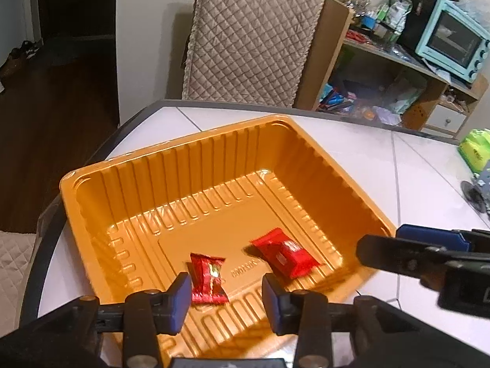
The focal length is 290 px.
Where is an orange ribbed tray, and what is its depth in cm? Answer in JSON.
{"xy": [142, 179], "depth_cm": 28.3}
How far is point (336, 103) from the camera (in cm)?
100.3
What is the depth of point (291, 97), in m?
1.078
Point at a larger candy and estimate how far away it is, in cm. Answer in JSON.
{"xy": [285, 258], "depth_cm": 27.3}
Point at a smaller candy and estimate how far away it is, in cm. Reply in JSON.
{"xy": [207, 278], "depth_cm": 25.6}
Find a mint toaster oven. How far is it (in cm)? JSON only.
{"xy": [451, 40], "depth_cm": 83.4}
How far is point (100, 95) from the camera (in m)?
1.654
